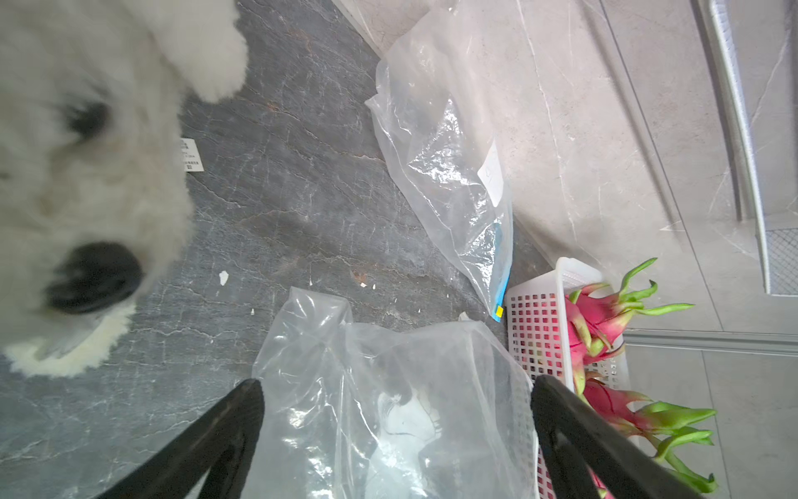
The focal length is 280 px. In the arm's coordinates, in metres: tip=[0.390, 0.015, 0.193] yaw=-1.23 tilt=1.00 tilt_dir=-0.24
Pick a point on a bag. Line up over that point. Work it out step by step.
Bag: at (400, 414)
Spot straight below the gripper: (256, 362)
Gap right in the image ≈ 0.148 m
Gap up in the image ≈ -0.057 m
Image right, in the arm's axes = (cos(yaw), sin(yaw)) = (cos(-1.23), sin(-1.23)) = (0.334, -0.942)
Image up, in the arm's axes = (-sin(yaw), cos(yaw)) = (0.942, 0.334)
Move = gap right × image right + gap up × image up = 0.148 × (0.334, -0.942) + (-0.057) × (0.942, 0.334) = (-0.004, -0.158) m
Target = tip + move = (0.390, 0.015) + (-0.004, -0.158) = (0.386, -0.143) m
Distance to move = √((-0.004)² + (-0.158)²) = 0.158 m
Lined up before moving (within 0.02 m)? 0.158 ≥ 0.02, so no
